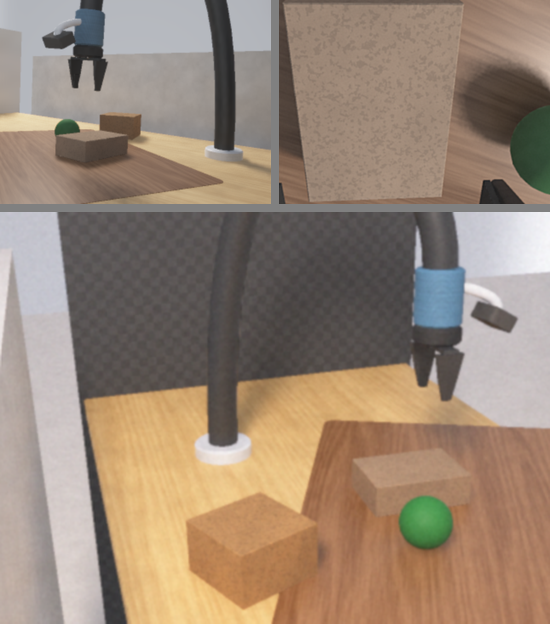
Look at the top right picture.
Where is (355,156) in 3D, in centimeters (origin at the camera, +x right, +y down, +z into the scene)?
(-3.9, 3.6, 22.9)

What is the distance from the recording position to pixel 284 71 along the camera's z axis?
0.794 ft

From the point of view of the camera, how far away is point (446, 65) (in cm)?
20.8

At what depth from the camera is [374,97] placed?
211mm

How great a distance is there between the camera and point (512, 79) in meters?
0.270

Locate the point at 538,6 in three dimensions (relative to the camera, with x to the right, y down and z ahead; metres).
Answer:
(0.084, -0.064, 0.247)

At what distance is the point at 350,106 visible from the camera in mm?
212

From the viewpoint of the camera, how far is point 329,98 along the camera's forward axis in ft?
0.680

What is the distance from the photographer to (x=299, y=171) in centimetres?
28.2

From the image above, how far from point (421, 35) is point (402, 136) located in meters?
0.068

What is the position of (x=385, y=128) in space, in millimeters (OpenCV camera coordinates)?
(-18, 17, 222)

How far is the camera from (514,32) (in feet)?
0.830

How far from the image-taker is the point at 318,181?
234mm
